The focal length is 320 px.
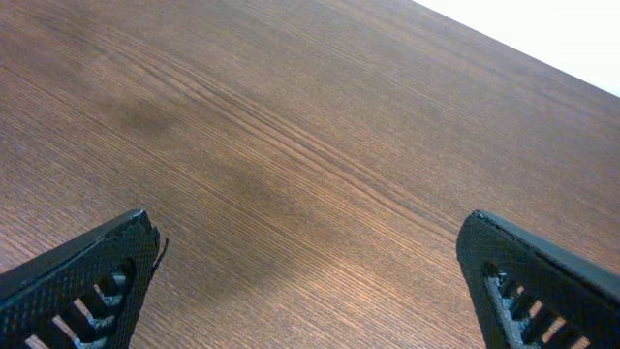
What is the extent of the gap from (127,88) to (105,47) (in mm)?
81

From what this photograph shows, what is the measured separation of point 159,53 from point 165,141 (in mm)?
144

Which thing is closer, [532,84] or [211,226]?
[211,226]

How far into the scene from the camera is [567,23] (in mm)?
478

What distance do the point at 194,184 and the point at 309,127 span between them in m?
0.14

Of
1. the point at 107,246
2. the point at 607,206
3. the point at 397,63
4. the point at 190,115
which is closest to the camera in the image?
the point at 107,246

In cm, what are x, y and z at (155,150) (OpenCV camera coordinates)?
(-13.6, -2.0, 28.2)

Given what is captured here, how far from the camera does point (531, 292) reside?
0.240 feet

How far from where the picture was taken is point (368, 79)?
448 millimetres

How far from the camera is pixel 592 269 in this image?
6.4 cm

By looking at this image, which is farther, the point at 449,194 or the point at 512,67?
the point at 512,67

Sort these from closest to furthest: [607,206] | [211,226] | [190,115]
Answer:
1. [211,226]
2. [190,115]
3. [607,206]

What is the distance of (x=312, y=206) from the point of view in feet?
0.93

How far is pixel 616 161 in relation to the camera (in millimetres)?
466

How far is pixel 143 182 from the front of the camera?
0.848ft

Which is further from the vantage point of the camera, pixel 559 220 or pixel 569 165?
pixel 569 165

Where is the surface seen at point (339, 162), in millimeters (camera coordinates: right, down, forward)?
(34, -11, 328)

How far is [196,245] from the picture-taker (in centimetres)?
23.6

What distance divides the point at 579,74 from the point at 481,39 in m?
0.17

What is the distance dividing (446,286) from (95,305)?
0.26m

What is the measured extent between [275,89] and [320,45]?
0.15 meters

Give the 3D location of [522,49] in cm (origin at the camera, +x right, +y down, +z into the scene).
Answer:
(36.7, -21.0, 53.0)

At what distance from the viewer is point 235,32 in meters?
0.45
